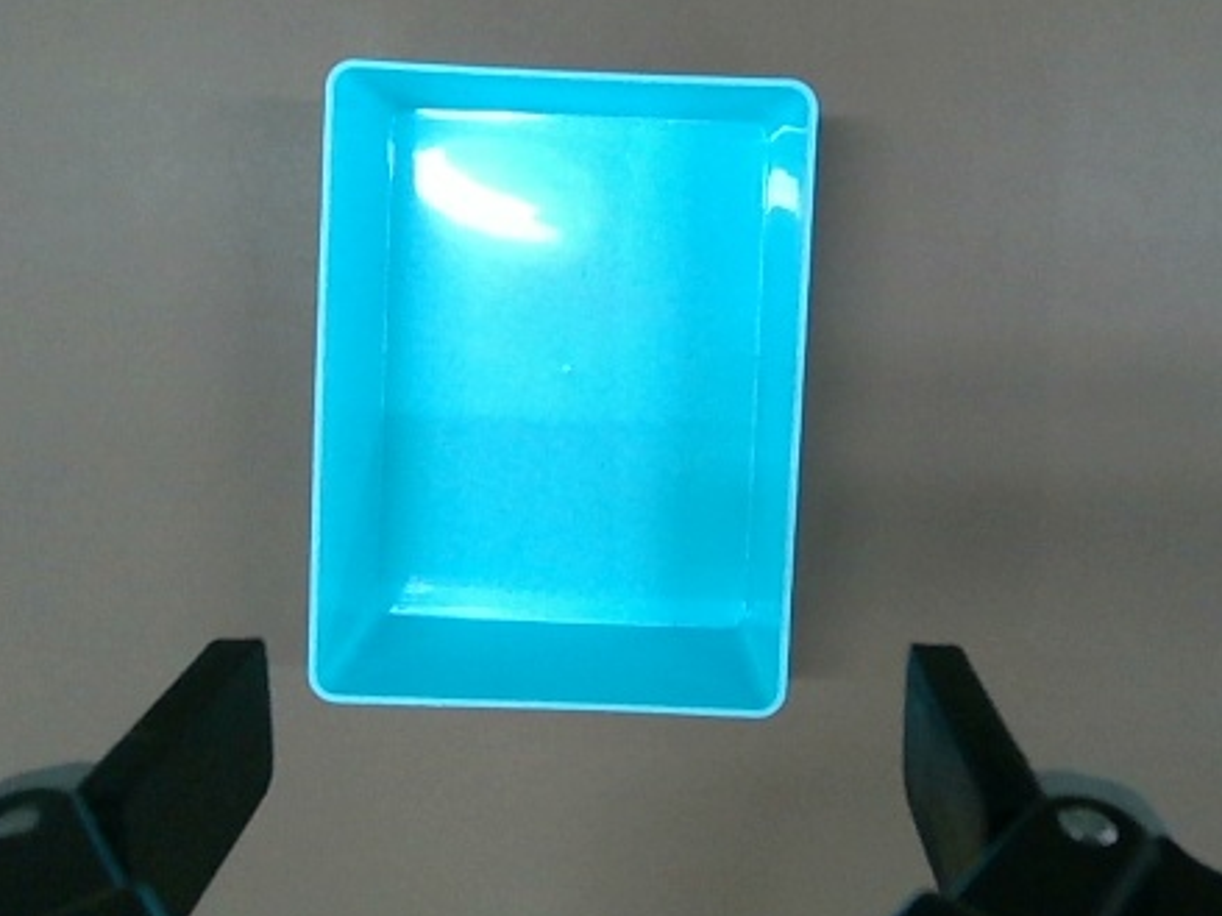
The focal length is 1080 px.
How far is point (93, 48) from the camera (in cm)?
62.2
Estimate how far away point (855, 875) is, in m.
0.66
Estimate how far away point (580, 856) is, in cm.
65.2
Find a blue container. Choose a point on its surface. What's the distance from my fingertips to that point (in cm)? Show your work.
Where the fingertips would meet: at (586, 706), depth ≈ 16.4 cm
Blue container: at (563, 427), depth ≈ 63.8 cm
Ahead = object depth - fingertip depth = 63.8 - 16.4 = 47.4 cm
Right of the fingertips ≈ -4.3 cm
Down from the fingertips ≈ 1.4 cm
Distance = √(ahead² + right² + down²) = √(47.4² + (-4.3)² + 1.4²) = 47.6 cm
